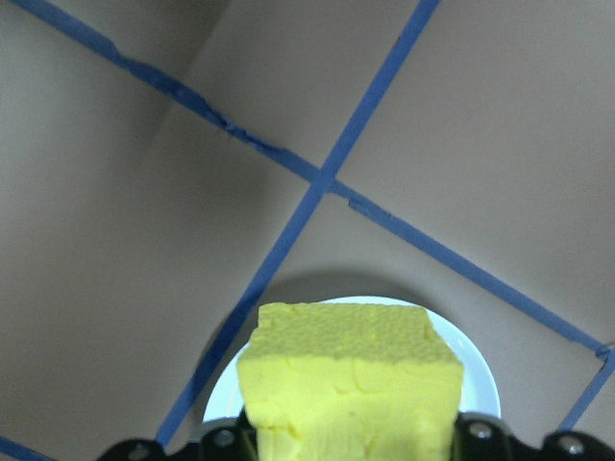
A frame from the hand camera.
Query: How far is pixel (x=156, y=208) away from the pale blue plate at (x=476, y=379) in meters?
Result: Just about 0.223 m.
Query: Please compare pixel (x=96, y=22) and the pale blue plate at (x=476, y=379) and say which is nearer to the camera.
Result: I'd say pixel (x=96, y=22).
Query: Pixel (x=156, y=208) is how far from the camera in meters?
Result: It's about 0.253 m away.
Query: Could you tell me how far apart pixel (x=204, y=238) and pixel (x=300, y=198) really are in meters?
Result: I'd say 0.061 m.
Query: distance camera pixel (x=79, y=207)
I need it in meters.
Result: About 0.249 m.
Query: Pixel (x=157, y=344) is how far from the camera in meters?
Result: That's 0.267 m.
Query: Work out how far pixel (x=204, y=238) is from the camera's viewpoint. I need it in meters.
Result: 0.259 m from the camera.
